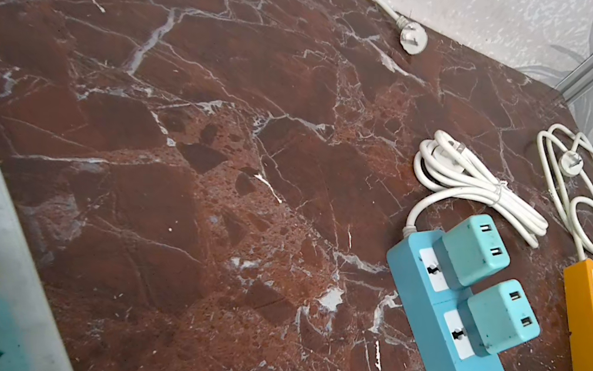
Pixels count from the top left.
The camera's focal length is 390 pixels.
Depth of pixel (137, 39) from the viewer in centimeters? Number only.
33.4
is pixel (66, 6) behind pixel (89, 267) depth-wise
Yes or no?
yes
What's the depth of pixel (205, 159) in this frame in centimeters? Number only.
30.1
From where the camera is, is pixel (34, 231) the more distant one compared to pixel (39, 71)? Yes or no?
no
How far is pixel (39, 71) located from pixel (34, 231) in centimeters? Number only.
10.3
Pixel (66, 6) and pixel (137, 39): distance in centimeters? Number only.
4.4
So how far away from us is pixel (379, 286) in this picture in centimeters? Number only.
30.2
